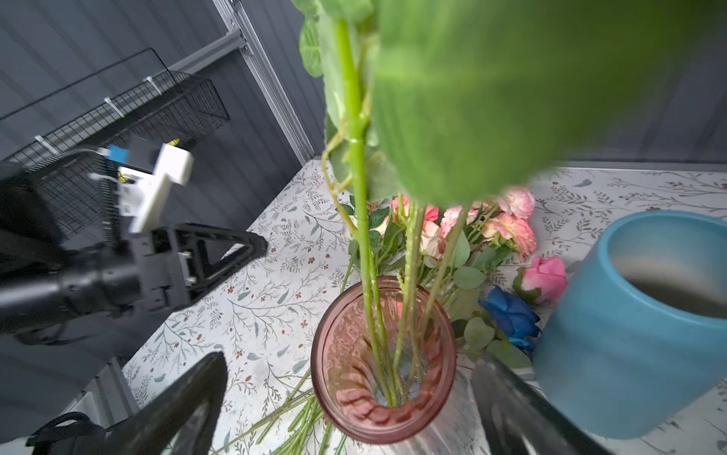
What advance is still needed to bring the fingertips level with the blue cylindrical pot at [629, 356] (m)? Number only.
0.046
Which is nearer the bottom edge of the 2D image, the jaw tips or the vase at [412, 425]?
the vase at [412, 425]
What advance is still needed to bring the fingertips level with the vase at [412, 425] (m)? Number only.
0.017
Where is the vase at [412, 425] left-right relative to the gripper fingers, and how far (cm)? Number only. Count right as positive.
+3.3
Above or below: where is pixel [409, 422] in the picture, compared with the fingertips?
below
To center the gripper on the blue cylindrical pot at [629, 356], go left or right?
right
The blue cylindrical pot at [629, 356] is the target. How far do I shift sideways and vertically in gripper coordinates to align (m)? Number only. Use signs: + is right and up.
+0.172, -0.052
